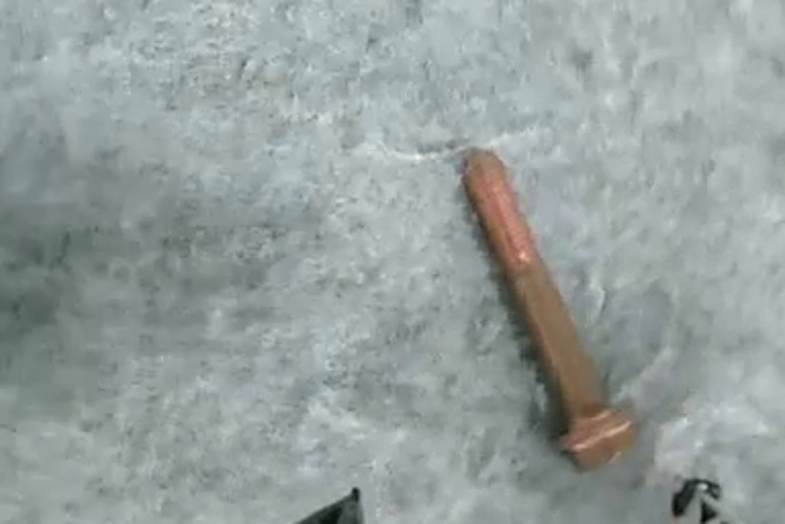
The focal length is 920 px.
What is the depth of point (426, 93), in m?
0.212
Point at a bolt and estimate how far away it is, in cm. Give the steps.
Pixel: (542, 308)
Endpoints: (462, 167), (610, 459)
Apparent span = √((610 - 462)² + (459 - 167)²) = 327 px
True span ≈ 7.3 cm
Depth = focal length · true span / apparent span = 920 · 7.3 / 327 = 20.5 cm
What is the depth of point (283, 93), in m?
0.206
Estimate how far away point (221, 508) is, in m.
0.196
